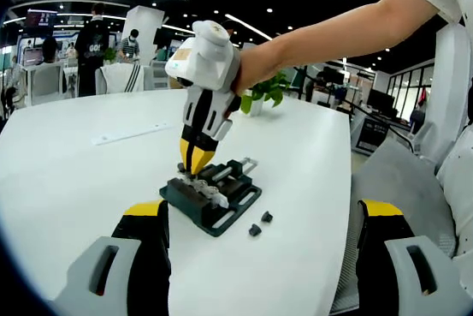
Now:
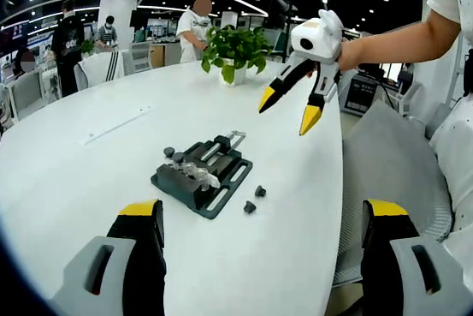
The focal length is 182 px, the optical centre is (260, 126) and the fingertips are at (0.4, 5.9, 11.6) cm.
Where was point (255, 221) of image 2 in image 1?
[259, 243]
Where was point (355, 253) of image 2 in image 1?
[353, 284]
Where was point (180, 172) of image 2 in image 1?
[190, 188]
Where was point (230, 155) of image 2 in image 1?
[241, 180]
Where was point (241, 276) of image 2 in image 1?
[239, 292]
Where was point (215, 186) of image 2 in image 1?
[223, 205]
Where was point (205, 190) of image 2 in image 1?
[213, 208]
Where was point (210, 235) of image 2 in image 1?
[214, 251]
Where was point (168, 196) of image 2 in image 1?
[175, 209]
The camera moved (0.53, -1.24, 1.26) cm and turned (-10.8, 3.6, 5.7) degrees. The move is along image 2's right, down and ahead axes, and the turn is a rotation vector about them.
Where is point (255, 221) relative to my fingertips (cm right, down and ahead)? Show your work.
Match in image 1: (259, 243)
Lens distortion: too large to triangulate
Estimated depth ≈ 23.9 cm
Right of the camera ≈ -0.7 cm
Down from the camera ≈ 13.8 cm
From the fingertips = (right, down, depth) - fingertips = (-0.7, 13.8, 23.9) - (0.4, 5.9, 11.6) = (-1.1, 7.9, 12.3) cm
Between the fingers? no
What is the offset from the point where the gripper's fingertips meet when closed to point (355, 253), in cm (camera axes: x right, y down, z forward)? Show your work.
Match in image 1: (353, 284)
Lens distortion: too large to triangulate
Estimated depth ≈ 18.4 cm
Right of the camera ≈ 13.4 cm
Down from the camera ≈ 18.0 cm
From the fingertips = (right, down, depth) - fingertips = (13.4, 18.0, 18.4) - (0.4, 5.9, 11.6) = (13.0, 12.1, 6.8) cm
Between the fingers? no
